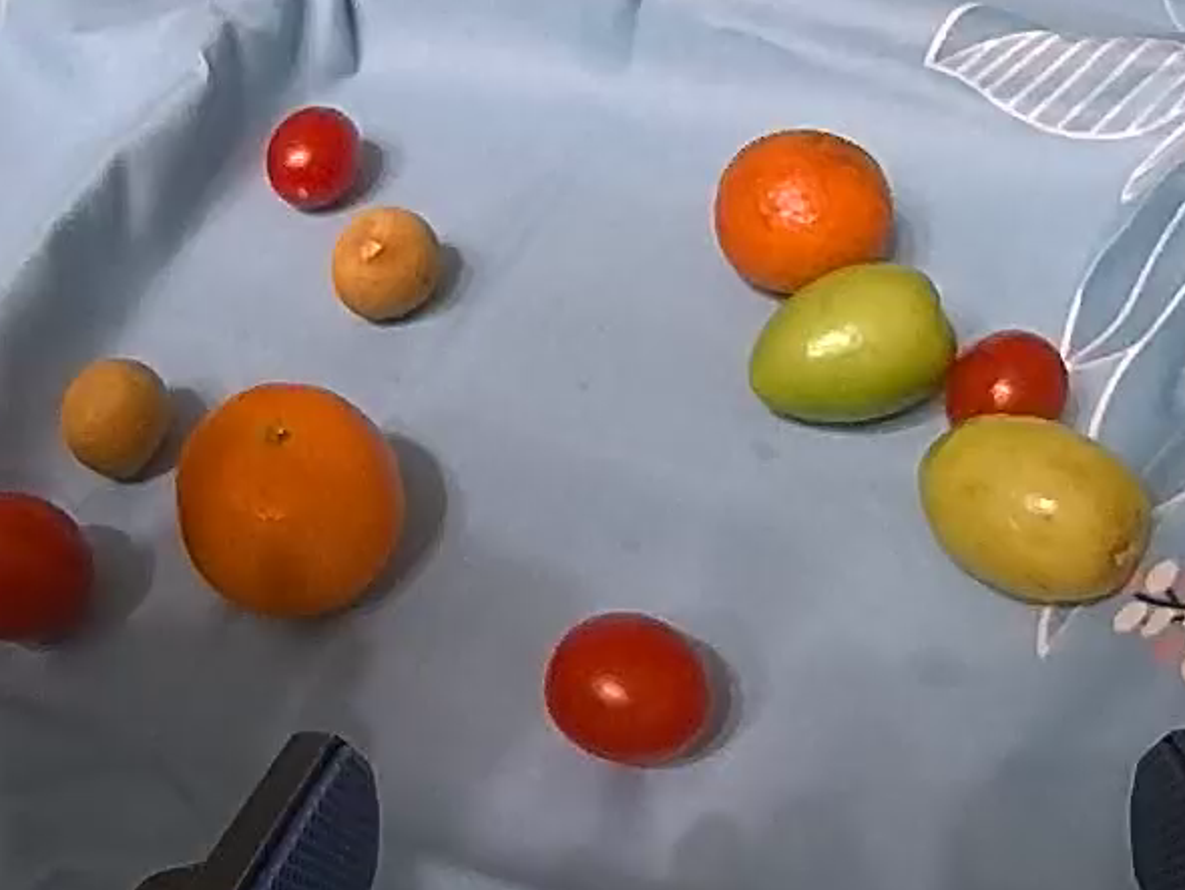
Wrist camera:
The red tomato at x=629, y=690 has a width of 28 mm.
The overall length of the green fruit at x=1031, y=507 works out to 46 mm.
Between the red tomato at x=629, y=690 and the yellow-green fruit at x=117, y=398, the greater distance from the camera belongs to the yellow-green fruit.
